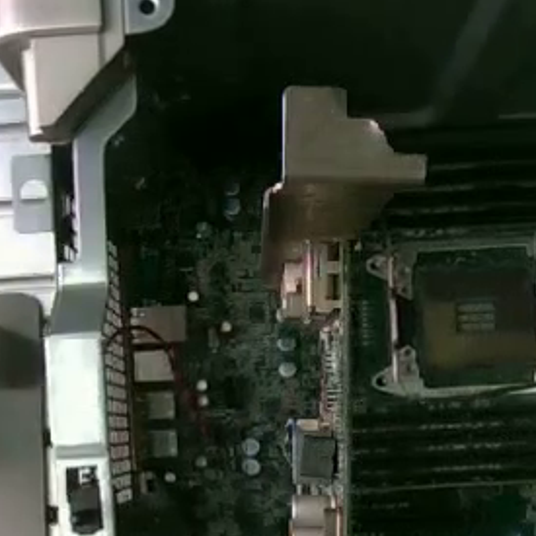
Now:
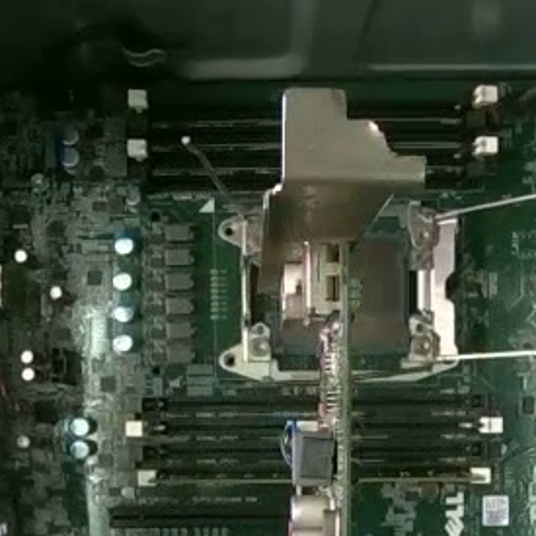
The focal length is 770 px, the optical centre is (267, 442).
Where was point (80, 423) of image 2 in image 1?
[251, 443]
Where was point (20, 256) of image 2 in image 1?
[192, 296]
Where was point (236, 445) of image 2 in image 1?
[389, 456]
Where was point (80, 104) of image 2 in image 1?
[237, 160]
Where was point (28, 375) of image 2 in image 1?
[203, 401]
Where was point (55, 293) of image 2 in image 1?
[225, 327]
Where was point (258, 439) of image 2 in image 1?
[409, 450]
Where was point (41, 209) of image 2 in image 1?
[205, 253]
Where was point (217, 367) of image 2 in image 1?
[369, 387]
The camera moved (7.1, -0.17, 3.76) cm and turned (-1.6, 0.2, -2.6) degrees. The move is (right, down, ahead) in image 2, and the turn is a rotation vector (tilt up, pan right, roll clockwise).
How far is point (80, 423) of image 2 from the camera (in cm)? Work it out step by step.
In image 1: (251, 443)
Lens distortion: small
With the camera's turn undone = (251, 443) rotated by (1.6, -0.2, 2.6) degrees = (249, 421)
Parallax in x = 249 − 80 = 169 px
Pixels from centre = 249 − 267 = -18 px
Depth = (focal length × move right − pixels from centre × move ahead) ÷ parallax = (770 × 7.1 − (-18) × 3.76) ÷ 169 = (5467 − (-67.68)) ÷ 169 = 5534.68 ÷ 169 = 32.7 cm
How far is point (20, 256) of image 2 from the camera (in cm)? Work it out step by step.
In image 1: (192, 296)
Lens distortion: small
With the camera's turn undone = (192, 296) rotated by (1.6, -0.2, 2.6) degrees = (196, 270)
Parallax in x = 196 − 20 = 176 px
Pixels from centre = 196 − 267 = -71 px
Depth = (focal length × move right − pixels from centre × move ahead) ÷ parallax = (770 × 7.1 − (-71) × 3.76) ÷ 176 = (5467 − (-266.96)) ÷ 176 = 5733.96 ÷ 176 = 32.6 cm
